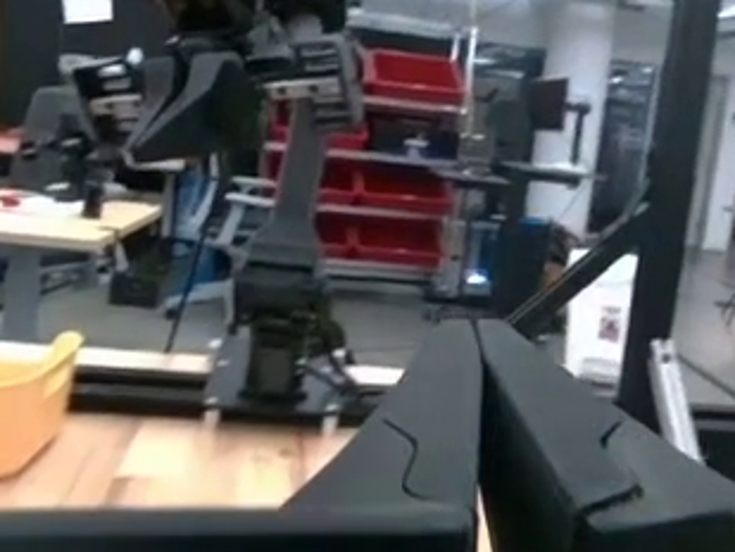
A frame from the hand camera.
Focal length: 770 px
1. I want the one farther from the camera, the spot at pixel 469,82 or the spot at pixel 396,374. Answer in a sentence.
Of the spot at pixel 469,82 and the spot at pixel 396,374, the one with the larger depth is the spot at pixel 469,82.
2. I want the one farther from the camera, the spot at pixel 457,429 or the spot at pixel 384,115. Answer in a sentence.
Of the spot at pixel 457,429 and the spot at pixel 384,115, the one with the larger depth is the spot at pixel 384,115.
3. I want the one farther from the camera, the spot at pixel 619,134 or the spot at pixel 108,474. Answer in a sentence.
Of the spot at pixel 619,134 and the spot at pixel 108,474, the one with the larger depth is the spot at pixel 619,134.
4. depth from camera for the spot at pixel 15,324
In m, please. Answer in a sentence.
The camera is separated from the spot at pixel 15,324 by 2.28 m.
